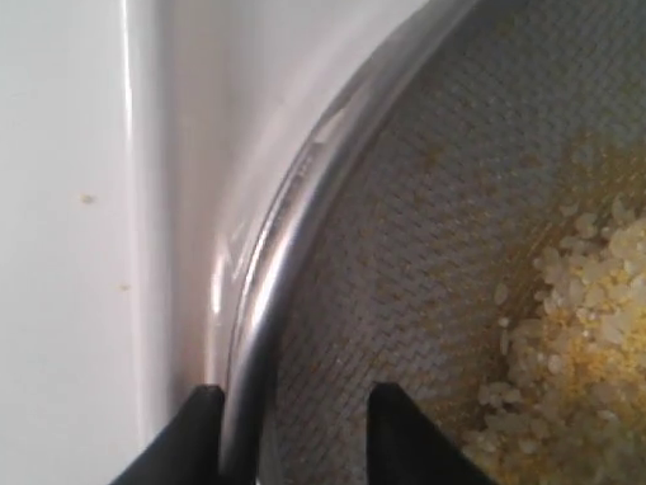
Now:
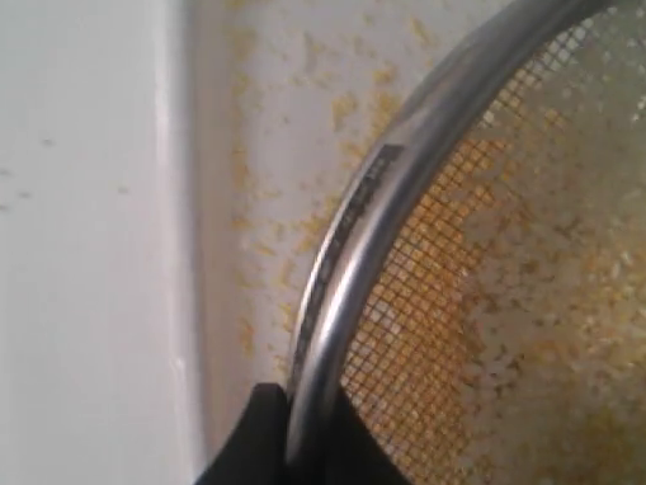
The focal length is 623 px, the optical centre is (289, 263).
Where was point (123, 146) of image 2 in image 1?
[120, 139]
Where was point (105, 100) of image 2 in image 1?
[99, 77]
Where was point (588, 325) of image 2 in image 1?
out of view
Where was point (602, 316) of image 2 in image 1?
out of view
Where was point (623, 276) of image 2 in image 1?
out of view
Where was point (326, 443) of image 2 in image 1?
on the gripper
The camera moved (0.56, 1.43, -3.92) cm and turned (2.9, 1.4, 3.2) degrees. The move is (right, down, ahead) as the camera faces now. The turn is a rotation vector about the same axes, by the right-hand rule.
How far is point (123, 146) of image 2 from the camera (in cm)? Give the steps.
Same point in image 1: (120, 139)
Lens distortion: small
Corrected for the turn = (120, 139) rotated by (-2.9, -1.4, -3.2) degrees = (99, 181)
Disparity in y = 181 − 146 = 35 px
Pixels from centre = 181 − 263 = -82 px
Depth = (focal length × move down − pixels from centre × move ahead) / disparity = (623 × 1.43 − (-82) × (-3.92)) / 35 = (890.89 − 321.44) / 35 = 569.45 / 35 = 16.3 cm
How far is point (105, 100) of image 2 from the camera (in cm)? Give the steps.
Same point in image 1: (99, 77)
Lens distortion: small
Corrected for the turn = (99, 77) rotated by (-2.9, -1.4, -3.2) degrees = (76, 121)
Disparity in x = 76 − 105 = -29 px
Pixels from centre = 76 − 289 = -213 px
Depth = (focal length × move right − pixels from centre × move ahead) / disparity = (623 × 0.56 − (-213) × (-3.92)) / (-29) = (348.88 − 834.96) / (-29) = -486.08 / (-29) = 16.8 cm
